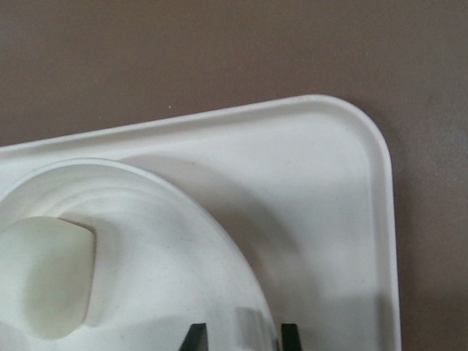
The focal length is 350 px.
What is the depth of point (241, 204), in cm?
16.5
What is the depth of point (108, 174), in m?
0.169
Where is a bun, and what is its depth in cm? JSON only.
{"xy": [34, 278], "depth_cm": 16.3}
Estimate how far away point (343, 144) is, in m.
0.148
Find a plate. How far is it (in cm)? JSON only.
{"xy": [156, 269], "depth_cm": 17.9}
